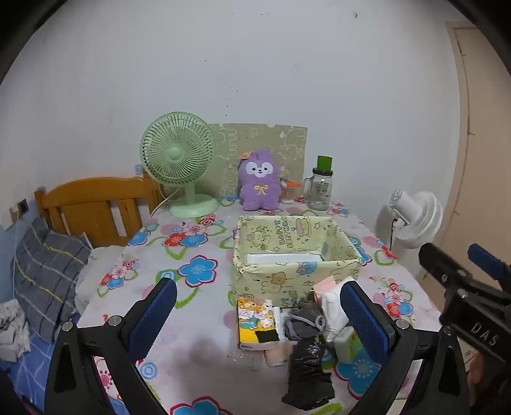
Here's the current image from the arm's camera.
- the purple plush at 258,172 est. width: 13cm
- camera-to-green fan at 178,141 distance: 45cm
- spatial distance the purple plush at 258,172 to the green fan at 178,141: 28cm
- range to the purple plush at 258,172: 63cm
- the box at 283,282 distance from lens: 27cm
